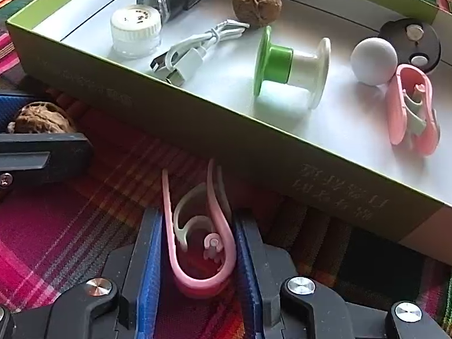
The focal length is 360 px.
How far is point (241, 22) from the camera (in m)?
0.200
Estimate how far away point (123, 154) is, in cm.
14.9
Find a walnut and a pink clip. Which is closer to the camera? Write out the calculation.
Walnut: at (256, 6), depth ≈ 18.7 cm
Pink clip: at (410, 113), depth ≈ 14.6 cm
Depths: 14.6 < 18.7
Answer: pink clip
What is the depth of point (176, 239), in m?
0.114
